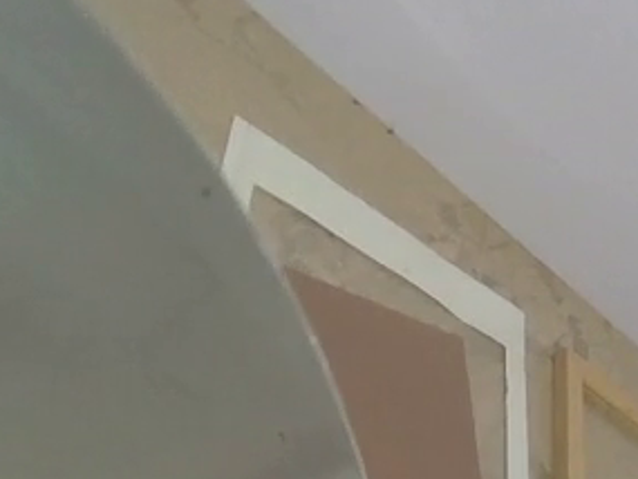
### I want to know how far the spot at column 610, row 296 is from the spot at column 486, row 142. Measure in mm. Roughly is fine.
Approximately 216 millimeters.

### Pick the farther one: the spot at column 477, row 271 or the spot at column 195, row 119.
The spot at column 477, row 271.

### How far off is the spot at column 610, row 296 from whoever took this picture, in mm? Roughly is fine.
Approximately 826 millimeters.

### distance from camera to the spot at column 455, row 352, in mm? Roughly is fine.
Approximately 651 millimeters.

### Range to the spot at column 350, row 95, in mm? Roughly is fine.
Approximately 722 millimeters.

